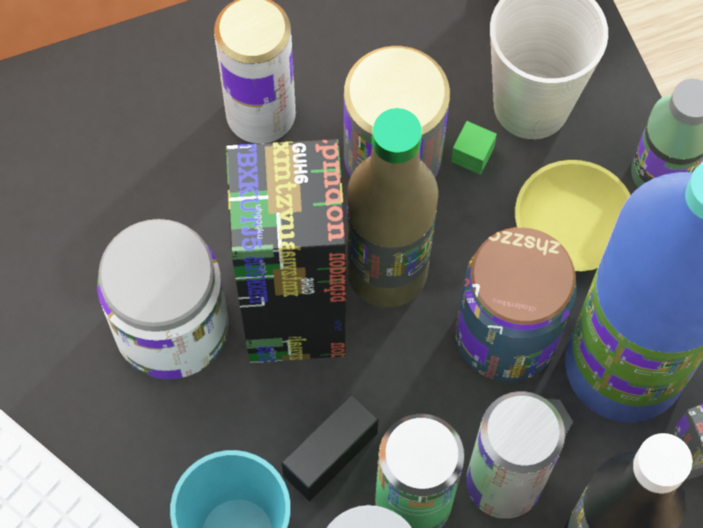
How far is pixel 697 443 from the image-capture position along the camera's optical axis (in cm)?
107.5

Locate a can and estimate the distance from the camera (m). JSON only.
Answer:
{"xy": [419, 470], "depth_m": 1.008}

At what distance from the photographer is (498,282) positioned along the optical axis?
3.510ft

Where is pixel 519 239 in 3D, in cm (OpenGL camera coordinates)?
(11.2, 1.6, -108.1)

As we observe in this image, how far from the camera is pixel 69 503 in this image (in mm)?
1118

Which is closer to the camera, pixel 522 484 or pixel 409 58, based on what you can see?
pixel 522 484

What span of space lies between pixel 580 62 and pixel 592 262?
0.150 m

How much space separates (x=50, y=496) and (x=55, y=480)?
1.2 cm

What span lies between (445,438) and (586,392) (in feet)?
0.551

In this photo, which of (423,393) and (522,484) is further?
(423,393)

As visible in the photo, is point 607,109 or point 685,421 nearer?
point 685,421

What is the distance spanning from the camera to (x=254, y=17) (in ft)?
3.699

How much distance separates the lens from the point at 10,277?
1.198m

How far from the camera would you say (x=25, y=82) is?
1258mm

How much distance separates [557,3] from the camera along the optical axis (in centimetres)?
118.0

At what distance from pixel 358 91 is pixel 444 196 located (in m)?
0.132

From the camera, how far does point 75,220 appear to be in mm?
1215

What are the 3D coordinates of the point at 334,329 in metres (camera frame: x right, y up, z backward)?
(-0.012, -0.045, -1.120)
